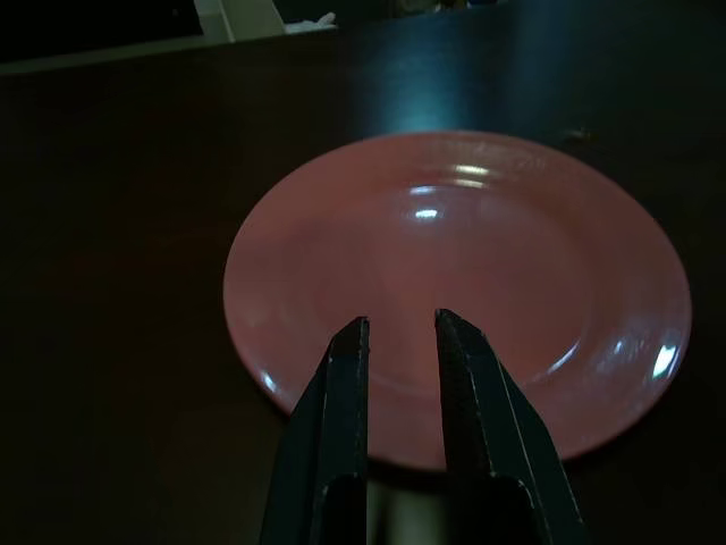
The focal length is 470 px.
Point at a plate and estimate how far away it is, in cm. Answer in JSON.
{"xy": [492, 227], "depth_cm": 24.9}
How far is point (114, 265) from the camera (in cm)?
25.3
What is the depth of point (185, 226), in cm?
27.2
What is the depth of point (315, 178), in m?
0.266
